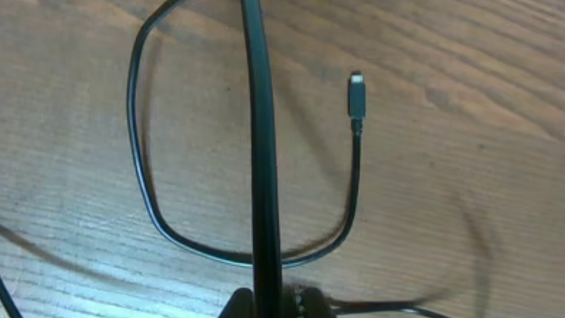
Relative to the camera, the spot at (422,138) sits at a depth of 12 in.
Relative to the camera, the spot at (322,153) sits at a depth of 12 in.
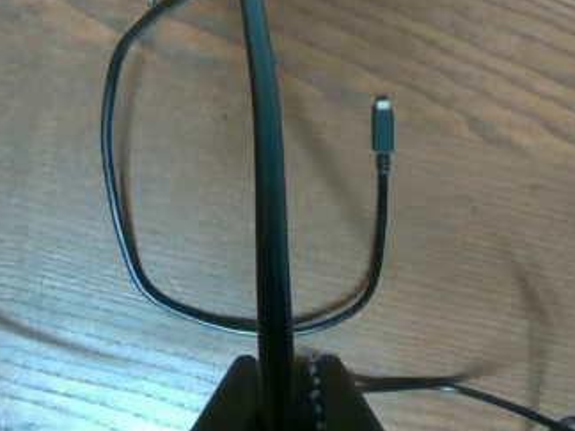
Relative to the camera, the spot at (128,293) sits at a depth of 11 in.
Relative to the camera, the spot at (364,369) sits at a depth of 12 in.
